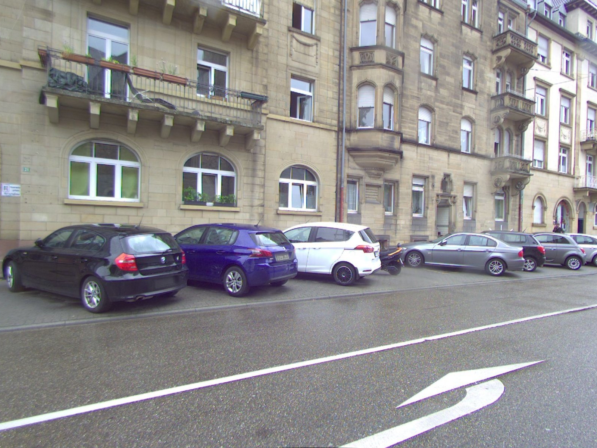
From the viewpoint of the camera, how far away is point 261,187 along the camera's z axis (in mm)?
14366

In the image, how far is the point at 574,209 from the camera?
2919 centimetres

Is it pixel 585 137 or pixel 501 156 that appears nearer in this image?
pixel 501 156

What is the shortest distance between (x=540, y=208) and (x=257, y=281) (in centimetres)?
2553

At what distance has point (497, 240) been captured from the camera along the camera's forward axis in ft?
41.5

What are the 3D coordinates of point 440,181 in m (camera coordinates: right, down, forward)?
(8.43, -2.40, 21.43)

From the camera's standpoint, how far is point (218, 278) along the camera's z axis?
8059 mm

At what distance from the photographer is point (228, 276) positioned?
7957mm

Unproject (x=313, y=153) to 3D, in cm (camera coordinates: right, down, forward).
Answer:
(67, -296, 1604)

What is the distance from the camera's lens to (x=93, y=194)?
11873 mm

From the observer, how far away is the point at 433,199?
65.2 feet

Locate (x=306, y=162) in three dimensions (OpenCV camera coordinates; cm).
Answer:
(36, -256, 1593)

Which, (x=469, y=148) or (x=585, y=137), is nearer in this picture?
(x=469, y=148)

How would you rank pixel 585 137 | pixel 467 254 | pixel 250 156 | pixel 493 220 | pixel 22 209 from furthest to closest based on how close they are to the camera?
pixel 585 137 → pixel 493 220 → pixel 250 156 → pixel 467 254 → pixel 22 209

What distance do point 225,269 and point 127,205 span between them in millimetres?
5851

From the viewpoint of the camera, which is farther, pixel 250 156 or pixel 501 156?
pixel 501 156

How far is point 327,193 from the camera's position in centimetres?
1645

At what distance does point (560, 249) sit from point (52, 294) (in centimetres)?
1839

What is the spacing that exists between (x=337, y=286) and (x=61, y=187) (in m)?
8.67

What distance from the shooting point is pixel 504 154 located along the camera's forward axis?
70.3 ft

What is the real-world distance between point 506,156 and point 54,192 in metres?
22.6

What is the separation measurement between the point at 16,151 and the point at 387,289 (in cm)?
1120

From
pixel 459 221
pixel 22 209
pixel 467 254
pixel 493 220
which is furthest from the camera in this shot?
pixel 493 220
